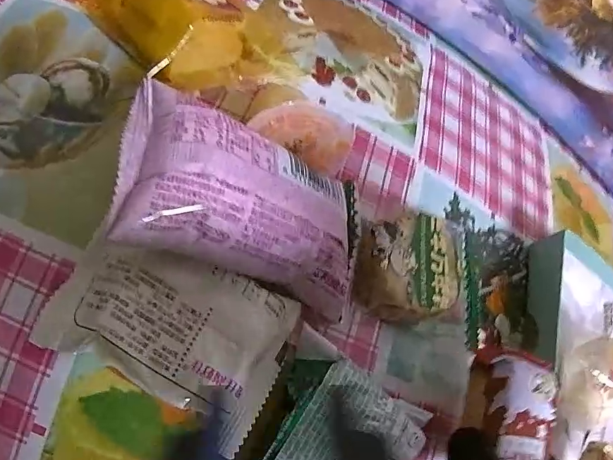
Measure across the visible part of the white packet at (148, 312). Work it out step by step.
Real size: about 8.1 cm
Opposite edges: (76, 271), (272, 384)
Apparent size = sqrt((272 - 76)^2 + (384 - 271)^2) = 226 px
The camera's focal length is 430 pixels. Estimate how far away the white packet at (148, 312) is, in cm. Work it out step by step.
Distance = focal length * real size / apparent size = 430 * 8.1 / 226 = 15.4 cm
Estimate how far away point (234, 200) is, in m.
0.127
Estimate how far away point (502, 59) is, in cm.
27.5
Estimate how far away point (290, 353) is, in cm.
16.3
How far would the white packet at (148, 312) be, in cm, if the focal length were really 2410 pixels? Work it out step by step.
Distance = focal length * real size / apparent size = 2410 * 8.1 / 226 = 86.4 cm
